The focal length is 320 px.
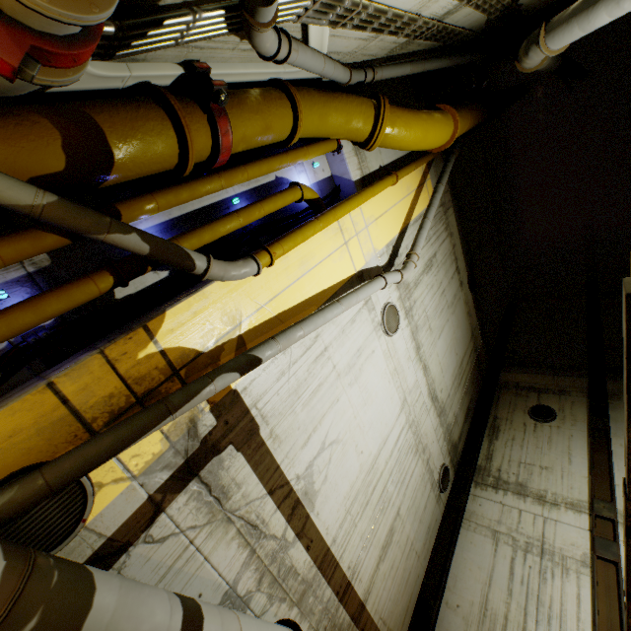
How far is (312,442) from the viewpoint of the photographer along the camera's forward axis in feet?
17.5

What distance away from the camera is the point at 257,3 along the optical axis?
2.46 meters

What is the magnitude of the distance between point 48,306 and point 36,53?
205cm

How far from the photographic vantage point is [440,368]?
32.3ft

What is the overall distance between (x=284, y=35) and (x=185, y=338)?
140 inches

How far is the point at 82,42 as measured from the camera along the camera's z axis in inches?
64.8

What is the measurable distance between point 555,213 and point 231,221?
94.3ft

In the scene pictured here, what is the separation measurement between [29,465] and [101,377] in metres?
0.85

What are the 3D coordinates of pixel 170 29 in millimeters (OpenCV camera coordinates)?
(-1237, -2436, 2684)

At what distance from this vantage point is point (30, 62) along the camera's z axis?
1503 mm

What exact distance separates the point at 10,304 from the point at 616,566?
1223cm

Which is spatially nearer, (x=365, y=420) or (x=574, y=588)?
(x=365, y=420)

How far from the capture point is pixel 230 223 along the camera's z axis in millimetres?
4324

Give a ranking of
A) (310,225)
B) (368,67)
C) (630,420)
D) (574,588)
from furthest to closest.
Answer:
(574,588) > (368,67) > (310,225) > (630,420)

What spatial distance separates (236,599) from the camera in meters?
4.11

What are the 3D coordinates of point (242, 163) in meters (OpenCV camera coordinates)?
(-1.17, -2.43, 5.03)

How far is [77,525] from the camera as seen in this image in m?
2.85

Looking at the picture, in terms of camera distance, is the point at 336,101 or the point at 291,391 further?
the point at 336,101

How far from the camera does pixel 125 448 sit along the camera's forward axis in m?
2.84

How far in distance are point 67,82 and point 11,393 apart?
2.62 m

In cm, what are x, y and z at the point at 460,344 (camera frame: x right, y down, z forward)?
(528, 106, 1145)

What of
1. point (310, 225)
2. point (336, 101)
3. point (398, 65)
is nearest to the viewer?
point (310, 225)

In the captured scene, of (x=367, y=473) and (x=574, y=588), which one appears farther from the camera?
(x=574, y=588)
